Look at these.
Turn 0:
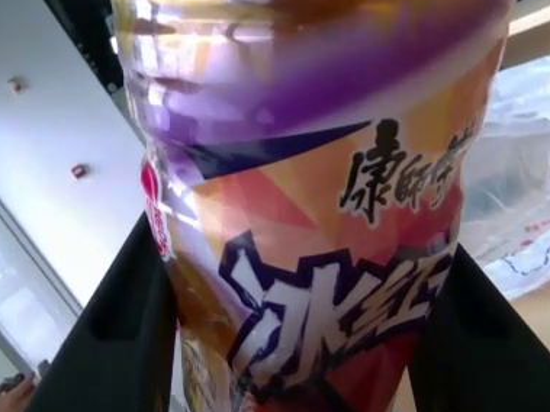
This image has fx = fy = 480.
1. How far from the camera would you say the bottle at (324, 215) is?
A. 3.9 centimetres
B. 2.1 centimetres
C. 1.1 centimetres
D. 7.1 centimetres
D
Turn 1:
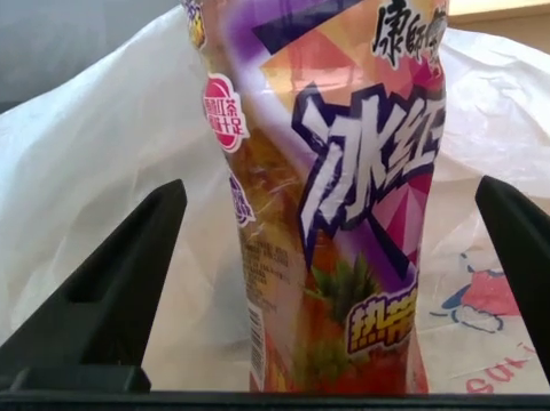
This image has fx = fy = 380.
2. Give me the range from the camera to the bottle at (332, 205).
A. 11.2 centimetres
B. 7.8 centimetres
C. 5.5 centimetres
B
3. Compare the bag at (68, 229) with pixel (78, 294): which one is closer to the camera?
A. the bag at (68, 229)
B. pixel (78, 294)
B
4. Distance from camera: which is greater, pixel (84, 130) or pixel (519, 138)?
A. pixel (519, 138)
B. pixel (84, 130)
A
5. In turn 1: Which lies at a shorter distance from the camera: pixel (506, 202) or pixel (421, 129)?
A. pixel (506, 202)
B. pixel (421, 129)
B
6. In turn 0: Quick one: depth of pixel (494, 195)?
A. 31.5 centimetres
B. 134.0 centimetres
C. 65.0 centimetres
C
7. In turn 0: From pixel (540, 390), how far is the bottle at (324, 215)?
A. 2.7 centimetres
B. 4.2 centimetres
B
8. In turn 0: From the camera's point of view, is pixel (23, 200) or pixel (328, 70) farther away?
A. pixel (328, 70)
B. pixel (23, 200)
B
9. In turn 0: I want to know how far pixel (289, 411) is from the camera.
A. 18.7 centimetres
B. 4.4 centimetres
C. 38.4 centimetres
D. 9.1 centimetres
D
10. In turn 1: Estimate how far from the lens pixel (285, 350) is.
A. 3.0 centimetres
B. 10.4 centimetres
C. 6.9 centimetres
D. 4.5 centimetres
B
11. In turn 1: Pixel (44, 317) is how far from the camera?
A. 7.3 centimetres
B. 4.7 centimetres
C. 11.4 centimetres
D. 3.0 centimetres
A
